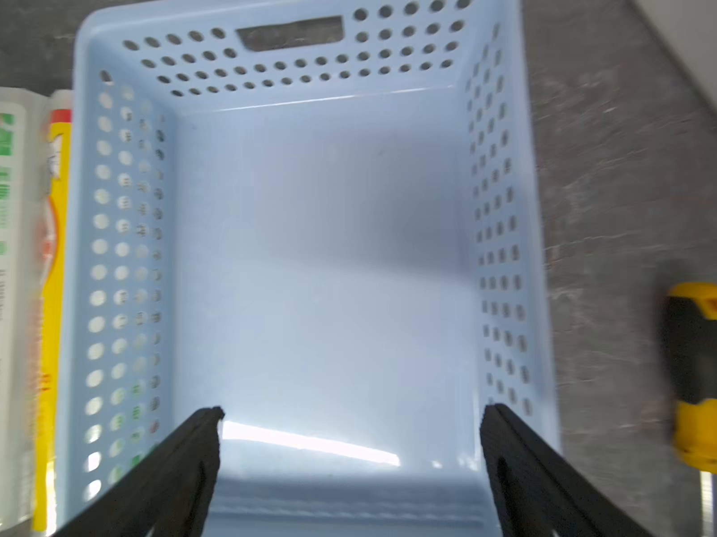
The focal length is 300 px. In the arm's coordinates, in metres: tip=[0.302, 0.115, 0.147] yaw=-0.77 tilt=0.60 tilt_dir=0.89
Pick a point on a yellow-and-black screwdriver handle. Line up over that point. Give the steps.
Yellow-and-black screwdriver handle: pixel (701, 373)
Spot straight below the gripper: (360, 357)
Offset right in the picture ≈ 0.209 m
Offset up in the picture ≈ -0.002 m
Picture right, in the arm's axes = (cos(yaw), sin(yaw)) = (cos(-0.77), sin(-0.77)) = (0.718, -0.696)
Picture up, in the arm's axes = (-sin(yaw), cos(yaw)) = (0.696, 0.718)
Move = offset right · picture right + offset up · picture up = 0.209 · (0.718, -0.696) + (-0.002) · (0.696, 0.718) = (0.149, -0.147) m
Goal = tip + move = (0.302, 0.115) + (0.149, -0.147) = (0.451, -0.032) m
Distance to move = √(0.149² + (-0.147)²) = 0.209 m
Lined up already (within 0.02 m)? 0.209 ≥ 0.02, so no
